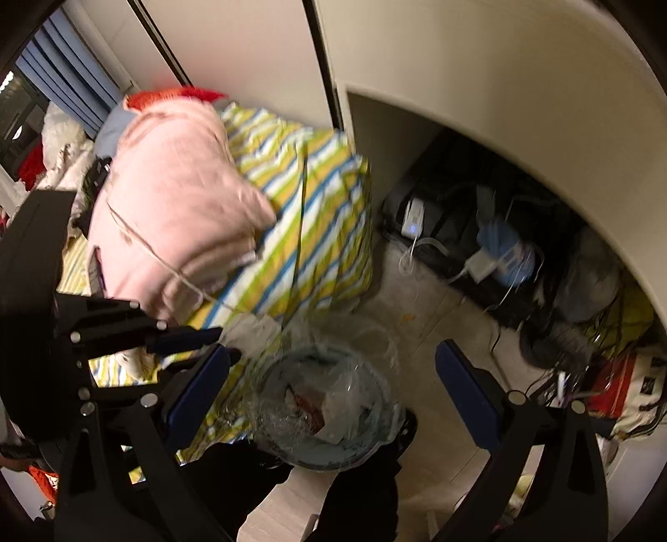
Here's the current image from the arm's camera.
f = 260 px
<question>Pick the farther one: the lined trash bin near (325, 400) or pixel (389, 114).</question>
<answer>The lined trash bin near (325, 400) is farther.</answer>
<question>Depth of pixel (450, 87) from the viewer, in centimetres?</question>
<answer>About 17.1 centimetres from the camera.</answer>
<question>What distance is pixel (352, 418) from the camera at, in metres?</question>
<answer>Roughly 0.394 metres from the viewpoint.</answer>
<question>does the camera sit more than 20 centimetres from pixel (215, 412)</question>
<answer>yes</answer>
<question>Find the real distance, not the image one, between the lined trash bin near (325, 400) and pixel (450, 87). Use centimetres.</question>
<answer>Close to 53.8 centimetres.</answer>
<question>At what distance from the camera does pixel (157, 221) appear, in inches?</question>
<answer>Close to 10.0 inches.</answer>
